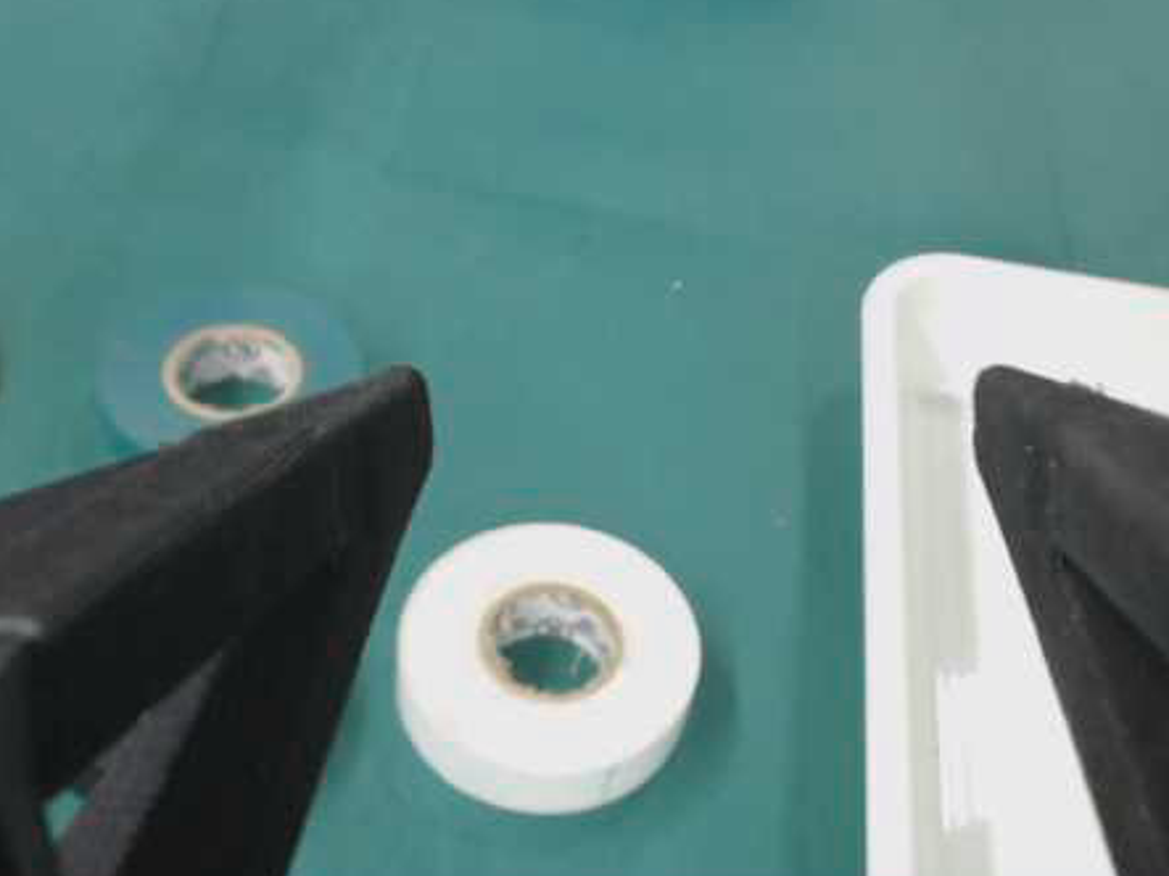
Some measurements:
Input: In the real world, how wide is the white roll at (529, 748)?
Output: 7.3 cm.
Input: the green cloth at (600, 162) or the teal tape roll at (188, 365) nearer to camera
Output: The teal tape roll.
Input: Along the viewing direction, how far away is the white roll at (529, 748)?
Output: 40.1 cm.
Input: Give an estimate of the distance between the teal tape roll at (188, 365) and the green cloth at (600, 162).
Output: 17.2 cm.
